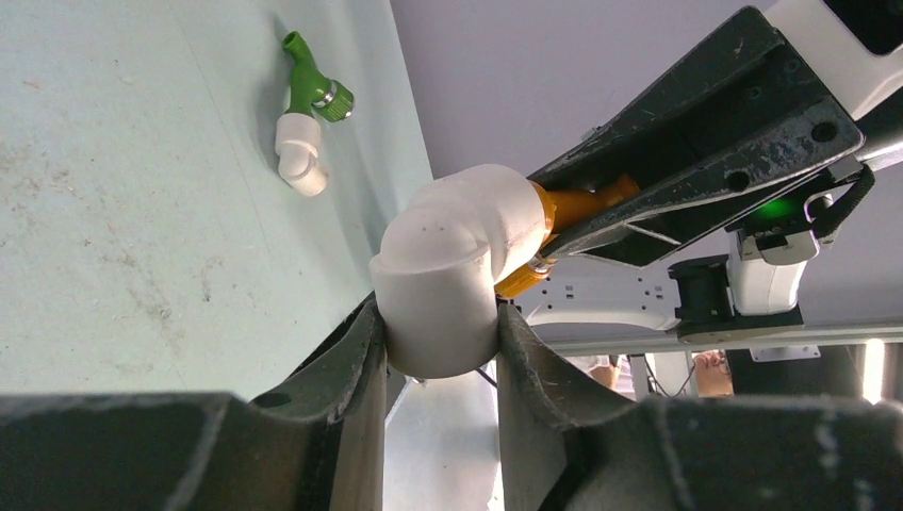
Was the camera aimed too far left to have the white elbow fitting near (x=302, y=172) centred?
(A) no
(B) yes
(A)
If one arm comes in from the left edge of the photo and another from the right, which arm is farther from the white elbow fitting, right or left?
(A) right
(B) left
(A)
